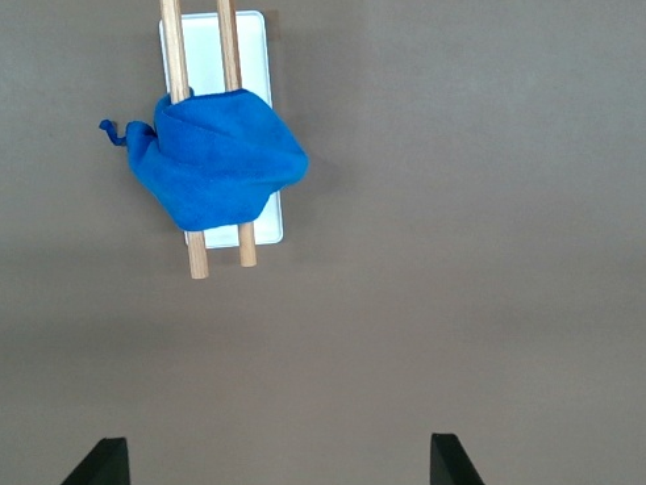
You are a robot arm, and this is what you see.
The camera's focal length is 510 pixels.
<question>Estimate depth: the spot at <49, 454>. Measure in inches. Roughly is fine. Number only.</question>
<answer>23</answer>
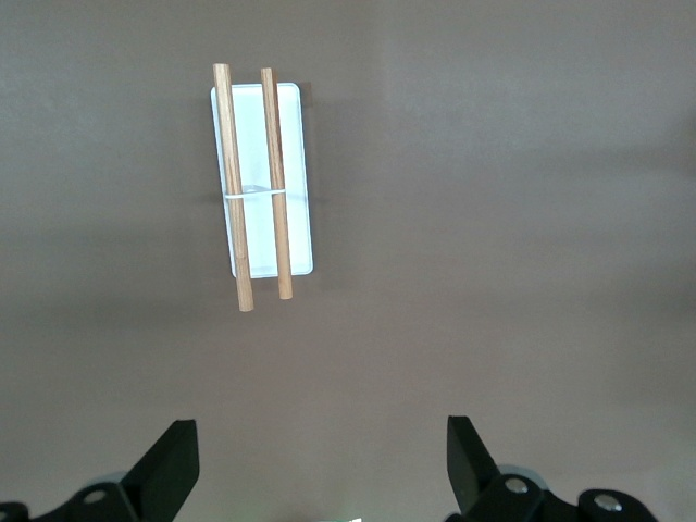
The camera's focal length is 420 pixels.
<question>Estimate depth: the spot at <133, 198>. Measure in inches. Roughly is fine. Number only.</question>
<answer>21</answer>
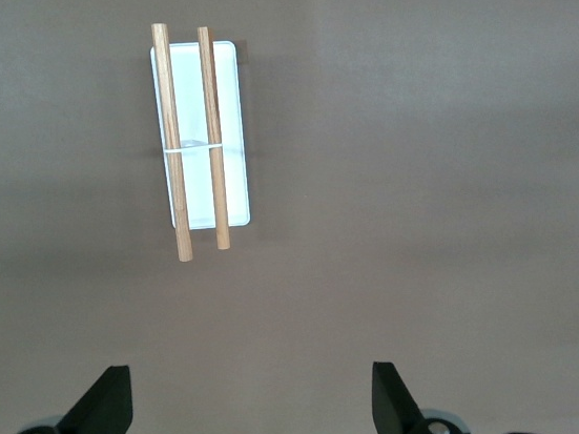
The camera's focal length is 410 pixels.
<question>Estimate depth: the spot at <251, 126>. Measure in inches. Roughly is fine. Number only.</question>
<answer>21</answer>
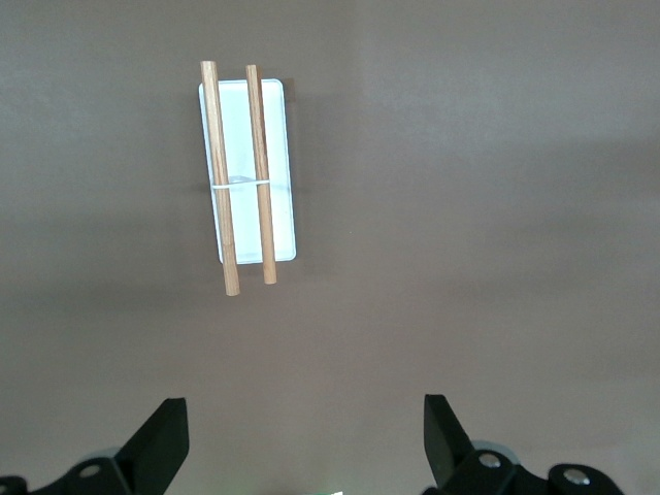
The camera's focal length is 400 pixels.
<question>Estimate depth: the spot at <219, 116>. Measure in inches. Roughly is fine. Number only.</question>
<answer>15</answer>
